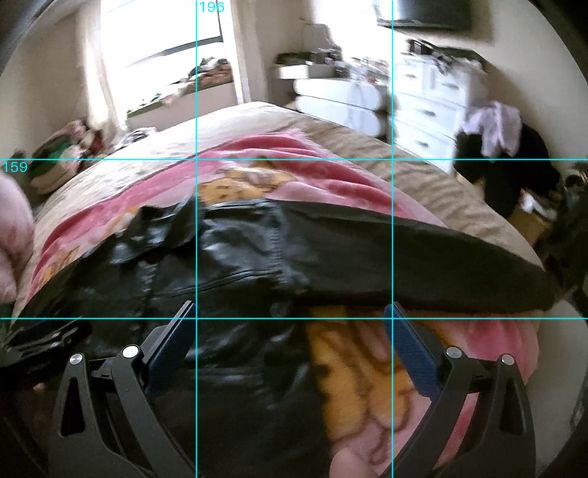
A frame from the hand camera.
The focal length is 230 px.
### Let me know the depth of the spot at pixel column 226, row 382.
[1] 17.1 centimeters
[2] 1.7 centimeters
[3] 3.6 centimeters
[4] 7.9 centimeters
1

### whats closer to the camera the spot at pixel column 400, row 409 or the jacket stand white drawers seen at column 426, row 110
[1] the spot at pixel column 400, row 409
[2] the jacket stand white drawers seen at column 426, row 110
1

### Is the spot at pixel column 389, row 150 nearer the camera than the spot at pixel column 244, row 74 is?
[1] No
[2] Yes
2

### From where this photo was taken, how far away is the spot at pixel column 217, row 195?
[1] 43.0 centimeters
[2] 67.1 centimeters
1

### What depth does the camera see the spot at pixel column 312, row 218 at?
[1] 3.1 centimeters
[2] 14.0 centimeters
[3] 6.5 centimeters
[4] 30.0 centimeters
4

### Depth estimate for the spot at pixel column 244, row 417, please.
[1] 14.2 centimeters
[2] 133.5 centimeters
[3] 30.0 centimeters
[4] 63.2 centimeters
1

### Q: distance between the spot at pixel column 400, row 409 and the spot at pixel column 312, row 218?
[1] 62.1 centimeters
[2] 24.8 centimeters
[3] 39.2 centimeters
2

